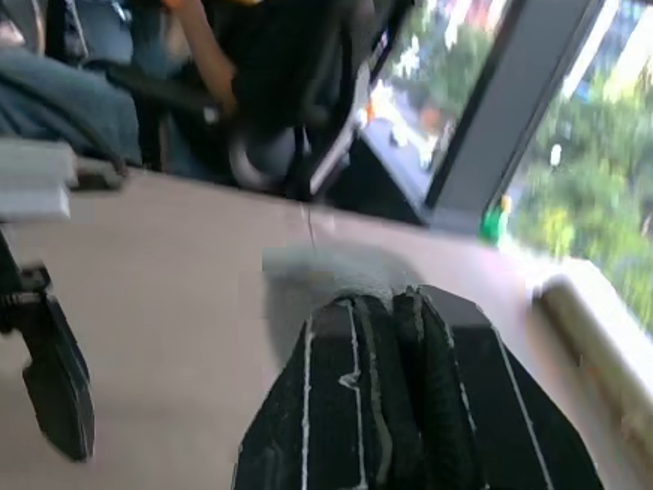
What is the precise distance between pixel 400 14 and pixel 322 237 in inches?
20.55

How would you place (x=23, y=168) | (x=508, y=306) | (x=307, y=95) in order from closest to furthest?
1. (x=23, y=168)
2. (x=508, y=306)
3. (x=307, y=95)

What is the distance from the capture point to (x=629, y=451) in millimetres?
490

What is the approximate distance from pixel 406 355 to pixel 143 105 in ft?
3.202

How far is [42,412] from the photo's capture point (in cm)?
24.2

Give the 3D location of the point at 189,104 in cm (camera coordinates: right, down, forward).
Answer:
(-22.1, -22.7, 95.1)

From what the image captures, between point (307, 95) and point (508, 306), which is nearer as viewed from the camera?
point (508, 306)

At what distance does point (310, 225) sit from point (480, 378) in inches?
23.36

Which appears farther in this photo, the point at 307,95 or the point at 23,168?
the point at 307,95

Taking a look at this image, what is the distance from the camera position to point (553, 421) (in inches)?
2.55

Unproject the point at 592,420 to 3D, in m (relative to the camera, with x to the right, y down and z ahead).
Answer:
(0.233, 0.154, 0.509)

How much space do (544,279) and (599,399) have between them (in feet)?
0.636

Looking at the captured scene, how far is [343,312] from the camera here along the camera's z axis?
0.279 feet

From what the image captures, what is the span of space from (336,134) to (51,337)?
78.9 centimetres

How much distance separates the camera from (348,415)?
63mm

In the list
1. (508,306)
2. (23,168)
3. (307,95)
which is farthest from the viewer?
(307,95)

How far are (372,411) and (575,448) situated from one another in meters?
0.022

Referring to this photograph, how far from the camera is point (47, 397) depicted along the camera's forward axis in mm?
240

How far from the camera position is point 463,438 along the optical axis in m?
0.062

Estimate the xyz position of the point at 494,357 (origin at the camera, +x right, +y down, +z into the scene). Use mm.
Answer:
(20, 14, 70)

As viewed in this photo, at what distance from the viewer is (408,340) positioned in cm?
8.3

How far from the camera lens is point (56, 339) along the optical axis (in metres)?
0.235

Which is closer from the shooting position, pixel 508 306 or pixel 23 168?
pixel 23 168
